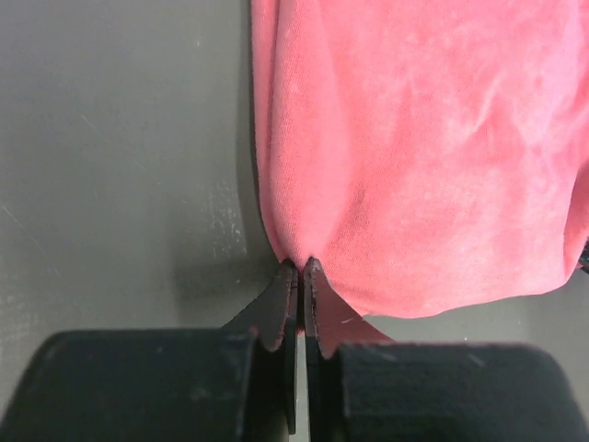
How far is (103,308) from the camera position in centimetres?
11.9

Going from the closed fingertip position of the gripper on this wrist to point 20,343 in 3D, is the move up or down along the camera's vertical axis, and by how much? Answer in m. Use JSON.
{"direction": "down", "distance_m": 0.018}

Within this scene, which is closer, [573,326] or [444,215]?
[444,215]

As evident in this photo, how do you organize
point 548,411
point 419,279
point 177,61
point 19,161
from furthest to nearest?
point 419,279, point 177,61, point 19,161, point 548,411

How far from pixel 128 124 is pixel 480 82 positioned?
0.511 feet

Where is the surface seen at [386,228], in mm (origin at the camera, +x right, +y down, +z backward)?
(37, 3, -153)

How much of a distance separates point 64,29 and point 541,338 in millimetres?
324

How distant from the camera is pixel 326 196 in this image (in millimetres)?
140

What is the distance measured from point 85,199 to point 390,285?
0.401 ft

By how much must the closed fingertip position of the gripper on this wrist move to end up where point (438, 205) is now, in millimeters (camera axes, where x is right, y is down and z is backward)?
(62, -26, -14)

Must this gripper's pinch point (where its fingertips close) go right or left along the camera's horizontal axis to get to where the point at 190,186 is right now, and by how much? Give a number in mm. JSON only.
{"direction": "left", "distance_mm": 41}

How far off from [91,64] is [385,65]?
0.110 meters

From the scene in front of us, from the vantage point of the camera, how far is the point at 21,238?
0.353 feet

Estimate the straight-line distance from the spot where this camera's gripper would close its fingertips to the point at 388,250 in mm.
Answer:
38

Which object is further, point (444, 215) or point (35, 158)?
point (444, 215)

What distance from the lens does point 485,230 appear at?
6.85 inches

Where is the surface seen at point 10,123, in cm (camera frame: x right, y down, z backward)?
(-8.6, -2.9, -10.5)

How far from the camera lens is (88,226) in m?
0.116

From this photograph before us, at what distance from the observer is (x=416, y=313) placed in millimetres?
165

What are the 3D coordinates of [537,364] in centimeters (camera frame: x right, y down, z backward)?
(2.1, 1.3, -3.2)

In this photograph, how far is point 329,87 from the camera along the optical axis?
0.453ft

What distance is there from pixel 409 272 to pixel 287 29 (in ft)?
0.363

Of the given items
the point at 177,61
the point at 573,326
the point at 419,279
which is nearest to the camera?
the point at 177,61

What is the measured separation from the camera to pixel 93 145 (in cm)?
11.6

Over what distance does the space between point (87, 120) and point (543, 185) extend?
0.210m

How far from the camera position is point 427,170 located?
160mm
